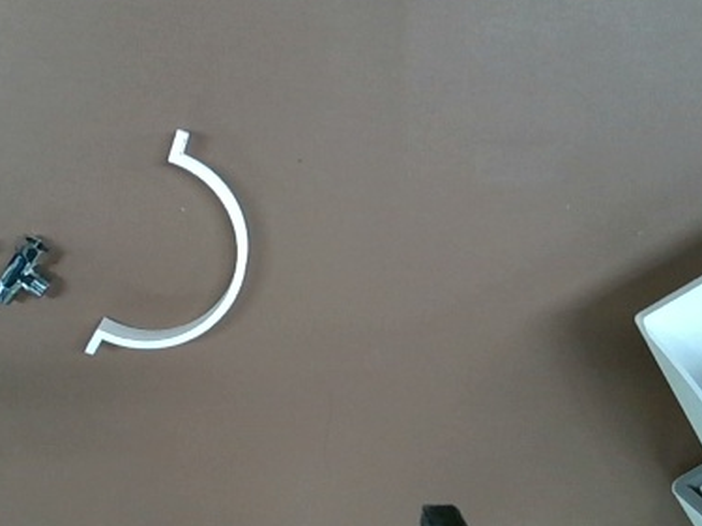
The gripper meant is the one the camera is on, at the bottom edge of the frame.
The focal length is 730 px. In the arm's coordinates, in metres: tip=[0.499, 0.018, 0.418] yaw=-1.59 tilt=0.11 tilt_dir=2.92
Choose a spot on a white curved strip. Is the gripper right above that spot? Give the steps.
White curved strip: pixel (242, 248)
Where the gripper would land: (255, 222)
Error right in the picture ~ -0.011 m
Error up in the picture ~ -0.018 m
Picture right, in the arm's axes = (cos(yaw), sin(yaw)) = (cos(-1.59), sin(-1.59)) = (-0.019, -1.000)
Picture up, in the arm's axes = (-sin(yaw), cos(yaw)) = (1.000, -0.019)
Move = error right * picture right + error up * picture up = -0.011 * (-0.019, -1.000) + (-0.018) * (1.000, -0.019) = (-0.018, 0.011) m
Target = tip + move = (0.499, 0.018) + (-0.018, 0.011) = (0.481, 0.029) m
Distance to move = sqrt((-0.018)**2 + 0.011**2) = 0.021 m
Lined up (within 0.02 m)? 0.021 >= 0.02, so no
